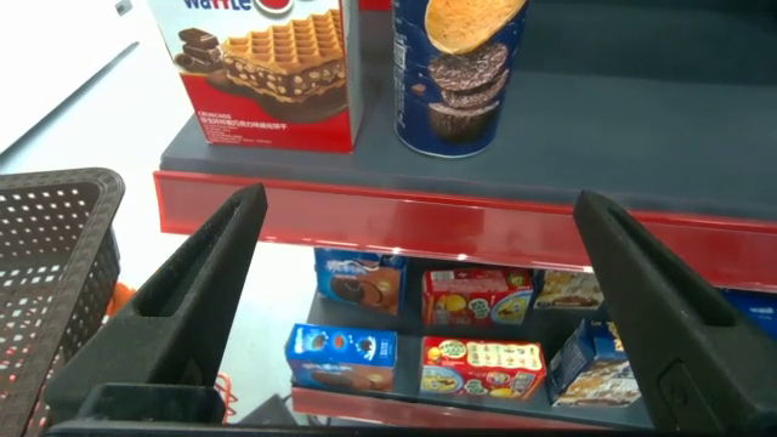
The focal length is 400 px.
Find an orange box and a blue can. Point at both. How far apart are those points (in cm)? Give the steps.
Orange box: at (478, 368), depth ≈ 46.2 cm
Blue can: at (454, 44), depth ≈ 19.0 cm
Offset across the image ≈ 26.6 cm
Depth offset = 46.2 − 19.0 = 27.2 cm
Straight-line distance = √(offset across the image² + depth offset²) = √(26.6² + 27.2²) = 38.0 cm
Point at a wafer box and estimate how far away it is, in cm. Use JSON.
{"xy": [265, 52], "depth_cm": 19.6}
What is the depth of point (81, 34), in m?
1.781
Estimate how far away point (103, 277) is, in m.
0.287
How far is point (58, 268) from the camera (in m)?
0.329
